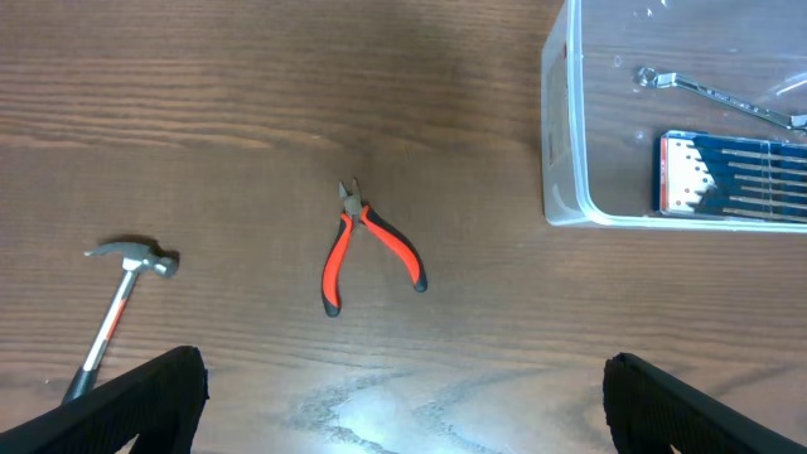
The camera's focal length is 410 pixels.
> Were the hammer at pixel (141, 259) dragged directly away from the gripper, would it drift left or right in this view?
left
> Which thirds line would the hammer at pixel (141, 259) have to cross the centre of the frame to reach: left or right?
right
